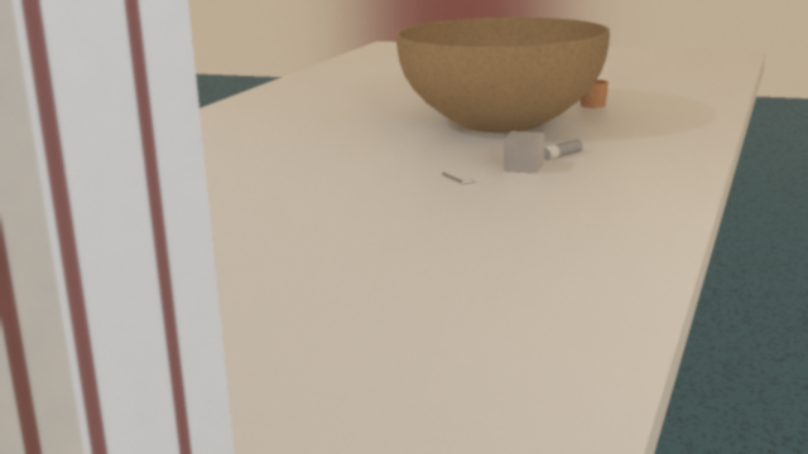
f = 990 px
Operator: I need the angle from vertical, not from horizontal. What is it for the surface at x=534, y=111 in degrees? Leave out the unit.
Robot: 47
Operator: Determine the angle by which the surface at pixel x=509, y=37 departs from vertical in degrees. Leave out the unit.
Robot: 9
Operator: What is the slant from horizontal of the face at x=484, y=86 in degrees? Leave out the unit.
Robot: 69
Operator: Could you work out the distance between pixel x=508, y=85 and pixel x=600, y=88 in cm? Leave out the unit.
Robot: 24
